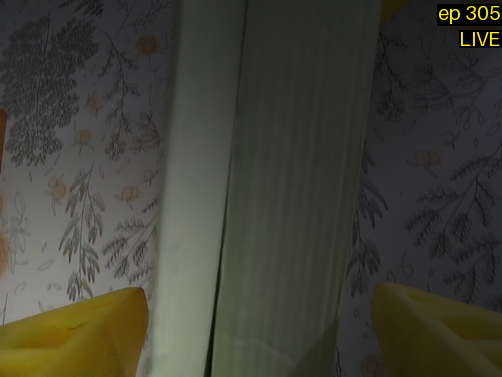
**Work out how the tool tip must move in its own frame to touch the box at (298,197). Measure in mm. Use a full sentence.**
The three-part move needed to put the fingertips on the box at (298,197) is 9 millimetres to the right, 37 millimetres up and 2 millimetres back.

